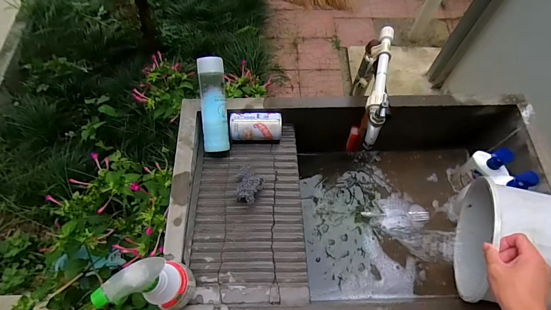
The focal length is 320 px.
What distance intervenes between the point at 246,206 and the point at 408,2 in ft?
7.590

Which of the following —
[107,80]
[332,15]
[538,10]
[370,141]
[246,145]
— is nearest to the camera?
[370,141]

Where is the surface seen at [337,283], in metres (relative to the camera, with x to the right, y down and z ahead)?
(0.154, 0.320, 0.804)

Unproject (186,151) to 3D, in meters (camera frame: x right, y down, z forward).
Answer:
(-0.203, -0.008, 0.742)

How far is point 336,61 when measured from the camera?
80.44 inches

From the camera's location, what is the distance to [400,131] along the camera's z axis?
3.212 ft

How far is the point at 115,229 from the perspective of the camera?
2.916ft

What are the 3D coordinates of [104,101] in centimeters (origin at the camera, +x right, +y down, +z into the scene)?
(-89.3, -28.1, 169.1)

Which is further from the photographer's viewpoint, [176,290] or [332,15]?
[332,15]

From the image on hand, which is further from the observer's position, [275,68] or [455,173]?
[275,68]

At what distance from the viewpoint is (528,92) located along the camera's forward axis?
136.7cm

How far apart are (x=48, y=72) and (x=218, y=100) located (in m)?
1.607

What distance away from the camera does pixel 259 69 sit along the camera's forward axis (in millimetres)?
1818

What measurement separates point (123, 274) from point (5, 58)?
2.088 m

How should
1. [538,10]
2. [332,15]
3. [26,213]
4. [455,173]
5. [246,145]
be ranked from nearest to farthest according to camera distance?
[246,145]
[455,173]
[538,10]
[26,213]
[332,15]

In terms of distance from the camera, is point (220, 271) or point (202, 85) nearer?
point (220, 271)

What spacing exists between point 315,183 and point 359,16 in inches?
70.59

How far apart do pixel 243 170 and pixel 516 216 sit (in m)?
0.508

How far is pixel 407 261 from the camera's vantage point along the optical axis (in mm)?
842

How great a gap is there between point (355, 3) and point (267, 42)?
78.0 cm

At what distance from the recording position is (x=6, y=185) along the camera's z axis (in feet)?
5.050

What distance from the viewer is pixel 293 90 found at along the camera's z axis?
6.359 feet

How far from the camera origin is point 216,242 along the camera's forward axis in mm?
663
